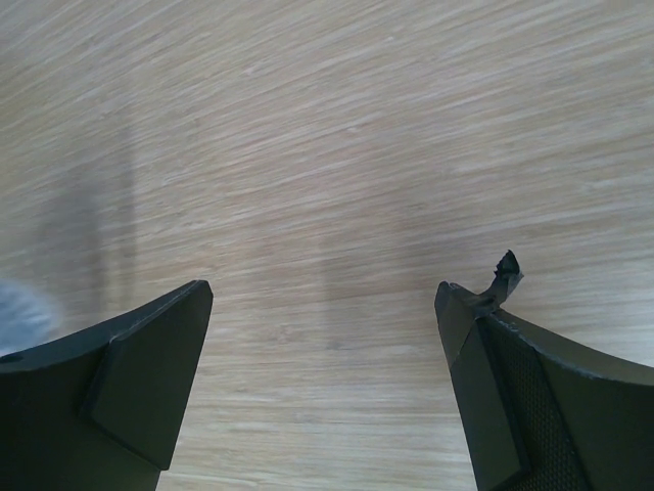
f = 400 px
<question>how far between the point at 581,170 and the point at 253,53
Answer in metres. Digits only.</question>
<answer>0.220</answer>
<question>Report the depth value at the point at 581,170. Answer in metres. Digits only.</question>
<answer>0.183</answer>
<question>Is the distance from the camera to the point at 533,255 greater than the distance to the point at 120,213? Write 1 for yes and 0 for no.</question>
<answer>0</answer>
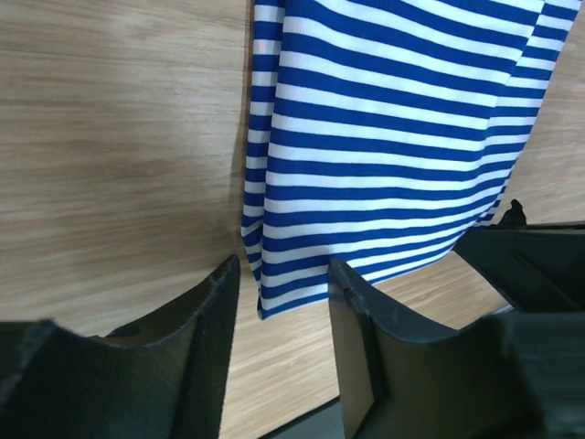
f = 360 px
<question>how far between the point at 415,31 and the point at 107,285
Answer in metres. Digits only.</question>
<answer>0.145</answer>
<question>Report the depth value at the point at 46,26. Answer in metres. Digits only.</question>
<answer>0.088</answer>
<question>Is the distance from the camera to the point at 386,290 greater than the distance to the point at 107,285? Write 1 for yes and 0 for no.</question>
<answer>1</answer>
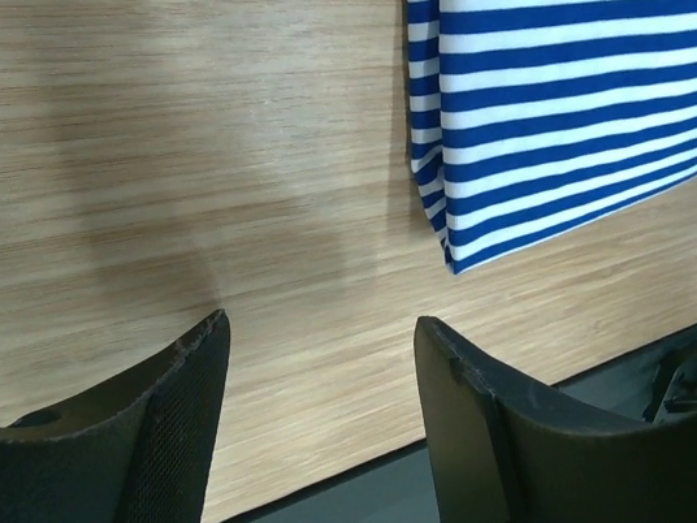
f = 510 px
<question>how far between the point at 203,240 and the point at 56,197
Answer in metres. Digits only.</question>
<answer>0.037</answer>
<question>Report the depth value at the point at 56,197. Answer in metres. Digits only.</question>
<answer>0.116</answer>
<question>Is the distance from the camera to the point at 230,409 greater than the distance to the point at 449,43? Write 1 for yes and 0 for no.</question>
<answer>1</answer>
